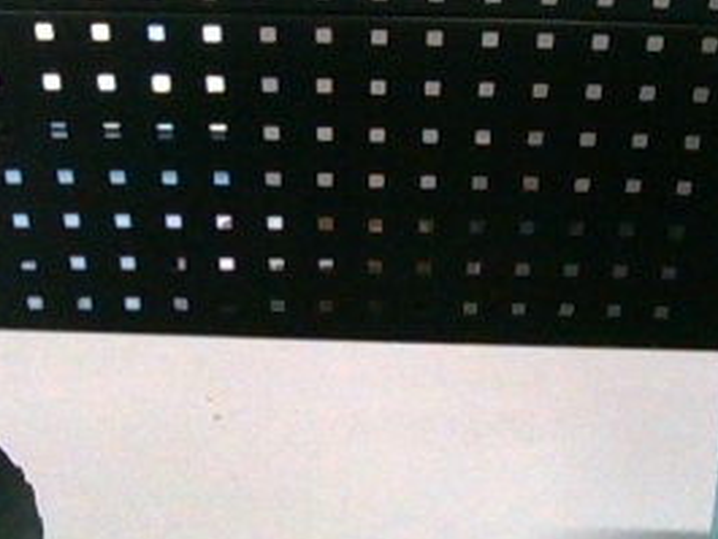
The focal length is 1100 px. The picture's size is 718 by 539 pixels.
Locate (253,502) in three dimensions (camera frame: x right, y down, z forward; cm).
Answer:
(-4.4, 9.8, 46.3)

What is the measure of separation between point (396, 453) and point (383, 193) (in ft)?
1.091

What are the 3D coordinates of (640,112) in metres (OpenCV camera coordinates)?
(0.195, -0.109, 0.751)

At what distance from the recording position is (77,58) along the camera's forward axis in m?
0.739

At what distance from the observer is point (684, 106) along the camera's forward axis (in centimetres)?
74.9

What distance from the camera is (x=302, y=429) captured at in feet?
1.642

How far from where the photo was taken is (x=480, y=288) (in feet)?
2.716

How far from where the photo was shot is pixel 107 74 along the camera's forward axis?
2.443 feet

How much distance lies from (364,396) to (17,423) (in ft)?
0.518

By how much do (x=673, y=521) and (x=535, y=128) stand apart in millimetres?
371

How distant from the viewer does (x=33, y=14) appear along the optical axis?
0.724m

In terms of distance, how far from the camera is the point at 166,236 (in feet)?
2.659

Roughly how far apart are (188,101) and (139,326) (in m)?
0.194

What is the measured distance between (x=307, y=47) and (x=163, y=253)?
194mm

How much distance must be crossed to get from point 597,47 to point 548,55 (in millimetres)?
33

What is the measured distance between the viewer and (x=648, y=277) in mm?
820

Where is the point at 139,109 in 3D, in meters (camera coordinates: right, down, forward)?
(-0.149, -0.110, 0.758)

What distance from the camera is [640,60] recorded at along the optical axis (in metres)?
0.732
